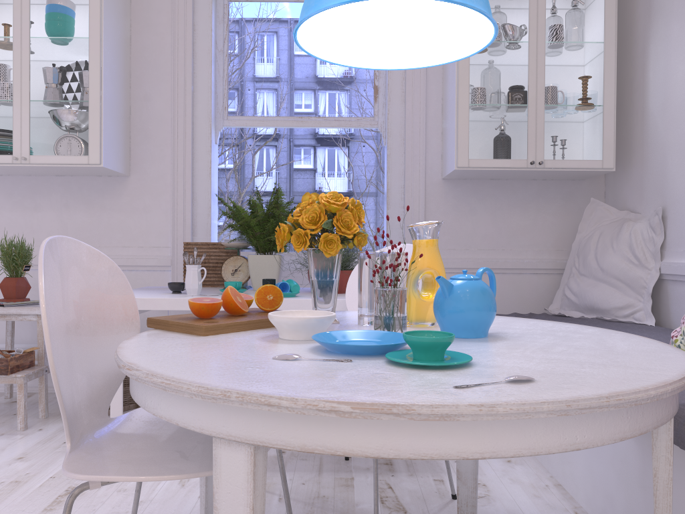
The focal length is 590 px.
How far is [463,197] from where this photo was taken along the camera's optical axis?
342 centimetres

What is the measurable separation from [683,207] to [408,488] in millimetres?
1751

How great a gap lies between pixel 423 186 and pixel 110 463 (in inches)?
103

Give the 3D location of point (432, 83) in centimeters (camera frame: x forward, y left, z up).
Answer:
(341, -52, 100)

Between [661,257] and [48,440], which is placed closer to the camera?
[48,440]

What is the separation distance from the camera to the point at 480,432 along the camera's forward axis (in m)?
0.76

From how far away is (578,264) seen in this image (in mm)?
3191

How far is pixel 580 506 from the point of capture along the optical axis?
75.0 inches

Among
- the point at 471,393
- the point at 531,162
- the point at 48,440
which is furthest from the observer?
the point at 531,162

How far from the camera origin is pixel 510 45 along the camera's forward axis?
3.02 metres

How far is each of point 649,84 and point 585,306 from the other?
1.14m

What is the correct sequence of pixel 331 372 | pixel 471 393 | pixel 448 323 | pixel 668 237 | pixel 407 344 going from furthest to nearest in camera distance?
pixel 668 237 > pixel 448 323 > pixel 407 344 > pixel 331 372 > pixel 471 393

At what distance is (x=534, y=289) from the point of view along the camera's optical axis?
11.2ft

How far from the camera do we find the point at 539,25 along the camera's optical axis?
3.02 m

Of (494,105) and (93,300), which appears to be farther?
(494,105)

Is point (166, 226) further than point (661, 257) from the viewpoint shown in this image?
Yes

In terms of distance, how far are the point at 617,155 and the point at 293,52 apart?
1.95m

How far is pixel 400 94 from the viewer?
345 centimetres

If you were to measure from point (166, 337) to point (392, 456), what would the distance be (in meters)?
0.67

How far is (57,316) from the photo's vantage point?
1148 mm

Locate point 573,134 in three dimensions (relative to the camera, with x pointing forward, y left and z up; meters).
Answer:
(3.03, -1.18, 0.62)

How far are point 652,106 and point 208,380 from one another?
2831mm

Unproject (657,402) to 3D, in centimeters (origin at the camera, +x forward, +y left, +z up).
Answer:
(89, -47, -22)
